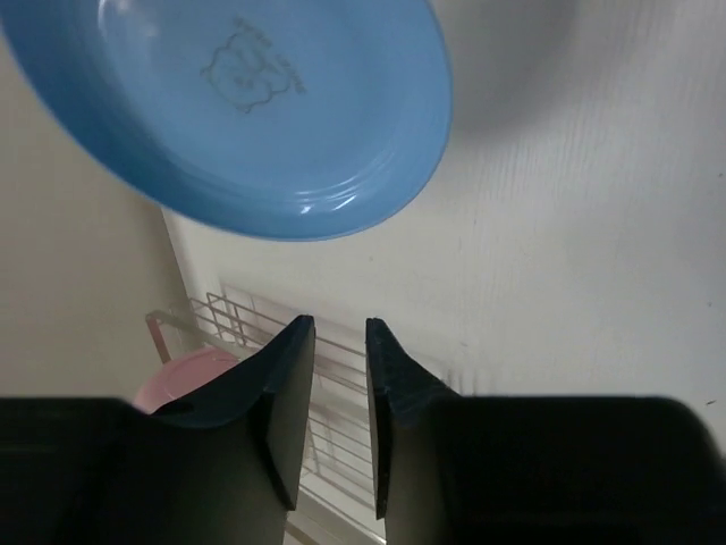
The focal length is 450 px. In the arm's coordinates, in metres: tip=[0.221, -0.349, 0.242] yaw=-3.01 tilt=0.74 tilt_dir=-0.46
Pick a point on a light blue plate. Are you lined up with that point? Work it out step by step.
Light blue plate: at (286, 119)
Spot straight below the gripper: (545, 175)
Gap right in the picture ~ -0.104 m
Gap up in the picture ~ 0.045 m
Picture right, in the arm's axes = (cos(yaw), sin(yaw)) = (cos(-3.01), sin(-3.01)) = (-0.991, -0.131)
Picture up, in the arm's axes = (-sin(yaw), cos(yaw)) = (0.131, -0.991)
Move = gap right * picture right + gap up * picture up = -0.104 * (-0.991, -0.131) + 0.045 * (0.131, -0.991) = (0.109, -0.031) m
New position = tip + move = (0.221, -0.349) + (0.109, -0.031) = (0.330, -0.380) m
Length of the move = sqrt(0.109**2 + (-0.031)**2) = 0.113 m
Lined up (within 0.02 m)? 0.113 >= 0.02, so no
